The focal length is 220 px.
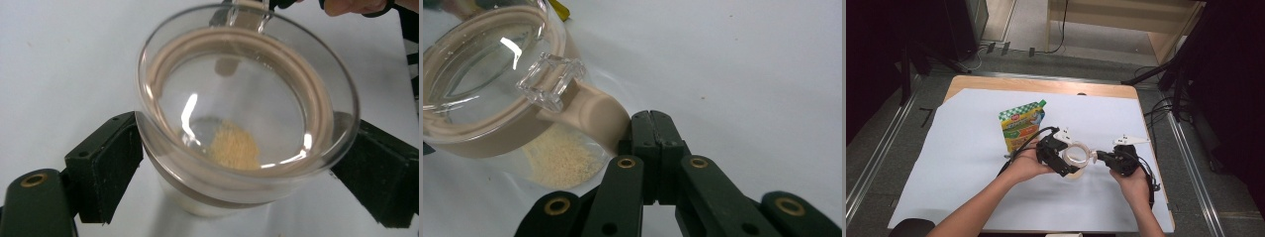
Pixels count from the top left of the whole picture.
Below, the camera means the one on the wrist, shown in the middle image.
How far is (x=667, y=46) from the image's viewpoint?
0.208 m

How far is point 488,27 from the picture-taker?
0.115 meters

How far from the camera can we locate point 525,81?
0.247 ft

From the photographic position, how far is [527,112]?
0.080m

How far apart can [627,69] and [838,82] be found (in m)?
0.166

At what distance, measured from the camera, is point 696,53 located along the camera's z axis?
0.197 metres

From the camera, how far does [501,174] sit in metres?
0.173

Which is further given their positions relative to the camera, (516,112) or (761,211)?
(516,112)

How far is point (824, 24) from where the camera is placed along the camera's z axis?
188mm

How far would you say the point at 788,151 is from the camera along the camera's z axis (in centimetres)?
14.3

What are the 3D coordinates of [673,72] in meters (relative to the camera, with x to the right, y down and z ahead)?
(0.037, -0.041, 0.191)

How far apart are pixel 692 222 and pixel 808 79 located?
0.167 meters

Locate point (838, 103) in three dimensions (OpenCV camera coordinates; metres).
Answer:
(0.147, -0.010, 0.152)

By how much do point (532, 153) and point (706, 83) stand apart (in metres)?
0.156

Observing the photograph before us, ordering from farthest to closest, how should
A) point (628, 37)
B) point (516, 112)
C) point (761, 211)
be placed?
point (628, 37)
point (516, 112)
point (761, 211)

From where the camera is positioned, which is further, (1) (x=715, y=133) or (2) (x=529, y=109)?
(1) (x=715, y=133)

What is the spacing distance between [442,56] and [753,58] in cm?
21.6
